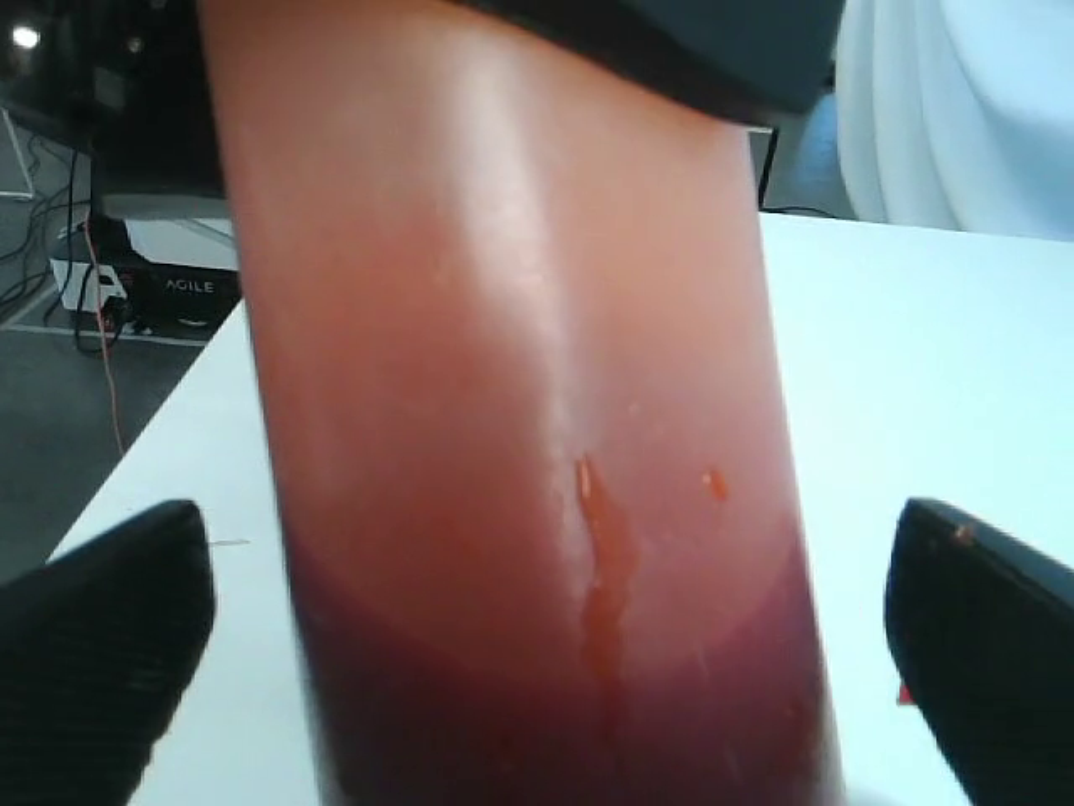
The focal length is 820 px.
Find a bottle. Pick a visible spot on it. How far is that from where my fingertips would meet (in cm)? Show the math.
Where the fingertips would meet: at (546, 601), depth ≈ 12.0 cm
Bottle: at (500, 244), depth ≈ 7.9 cm
Ahead = object depth − fingertip depth = 7.9 − 12.0 = -4.1 cm
Right of the fingertips ≈ -0.5 cm
Down from the fingertips ≈ -4.6 cm
Straight-line distance = √(ahead² + right² + down²) = √((-4.1)² + (-0.5)² + (-4.6)²) = 6.2 cm
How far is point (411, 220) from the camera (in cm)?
8.0
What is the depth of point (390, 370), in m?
0.081
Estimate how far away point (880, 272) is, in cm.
64.0
